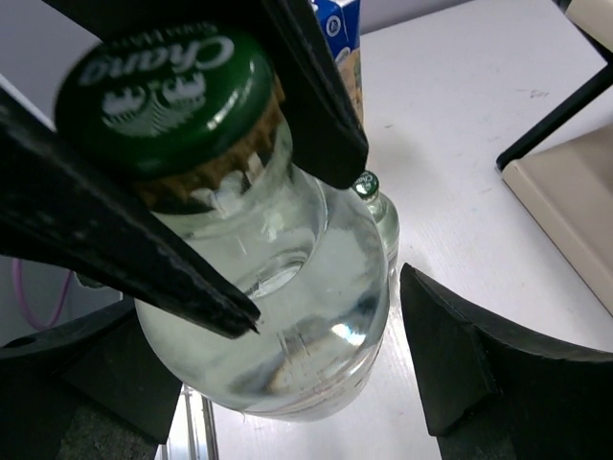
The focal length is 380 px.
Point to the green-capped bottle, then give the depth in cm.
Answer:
[279, 317], 8.0 cm

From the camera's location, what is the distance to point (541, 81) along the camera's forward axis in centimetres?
54.2

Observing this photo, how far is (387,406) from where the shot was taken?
1.206 feet

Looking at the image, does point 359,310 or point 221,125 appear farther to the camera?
point 359,310

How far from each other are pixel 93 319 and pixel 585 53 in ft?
2.34

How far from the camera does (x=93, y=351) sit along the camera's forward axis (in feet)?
0.25

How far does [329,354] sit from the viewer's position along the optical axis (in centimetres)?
8.5

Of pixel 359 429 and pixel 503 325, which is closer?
pixel 503 325

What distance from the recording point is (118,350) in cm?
8.6

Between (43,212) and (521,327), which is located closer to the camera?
(43,212)

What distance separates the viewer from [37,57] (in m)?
0.54

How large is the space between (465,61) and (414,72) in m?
0.08

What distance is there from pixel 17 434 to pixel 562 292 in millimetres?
458

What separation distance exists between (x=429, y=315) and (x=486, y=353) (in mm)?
36

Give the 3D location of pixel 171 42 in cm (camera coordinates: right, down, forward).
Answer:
(-1.7, -2.3, 4.5)

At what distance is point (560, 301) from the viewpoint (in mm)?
390

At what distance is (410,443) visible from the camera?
13.77 inches

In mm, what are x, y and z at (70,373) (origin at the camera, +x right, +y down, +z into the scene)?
(-46, 27, 70)
